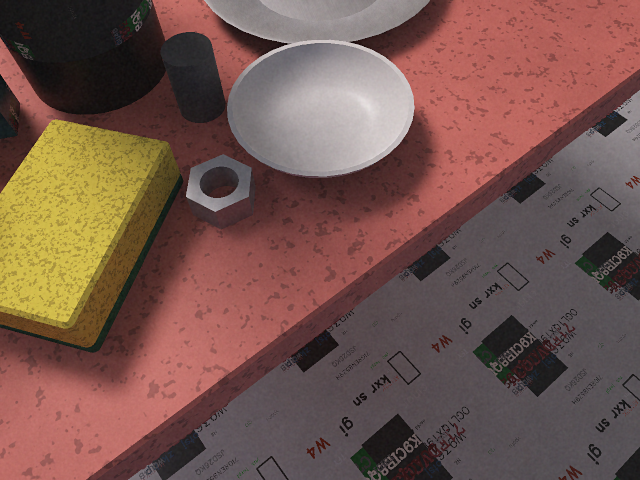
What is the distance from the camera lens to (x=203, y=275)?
273 mm

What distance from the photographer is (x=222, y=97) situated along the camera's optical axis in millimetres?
325

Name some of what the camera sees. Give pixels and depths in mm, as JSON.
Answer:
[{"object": "sponge", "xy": [80, 230], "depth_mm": 250}, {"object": "bowl", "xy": [320, 108], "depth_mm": 324}]

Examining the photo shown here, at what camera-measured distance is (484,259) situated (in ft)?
3.392

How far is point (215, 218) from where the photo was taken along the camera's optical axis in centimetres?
27.9

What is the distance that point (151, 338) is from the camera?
25.7cm

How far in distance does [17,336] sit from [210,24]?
23.4 centimetres

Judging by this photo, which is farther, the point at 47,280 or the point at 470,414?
the point at 470,414

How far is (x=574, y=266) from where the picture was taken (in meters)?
1.021

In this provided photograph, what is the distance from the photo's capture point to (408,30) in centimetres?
36.4

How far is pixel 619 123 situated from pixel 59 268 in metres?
1.259

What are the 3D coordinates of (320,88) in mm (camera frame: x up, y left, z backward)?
(92, 0, -332)

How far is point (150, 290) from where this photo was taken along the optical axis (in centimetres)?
27.0

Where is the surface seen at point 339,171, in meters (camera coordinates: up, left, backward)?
(0.034, -0.010, -0.275)

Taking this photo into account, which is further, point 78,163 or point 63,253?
point 78,163

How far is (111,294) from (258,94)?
14.3cm

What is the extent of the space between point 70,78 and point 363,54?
0.168 meters

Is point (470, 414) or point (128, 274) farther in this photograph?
point (470, 414)
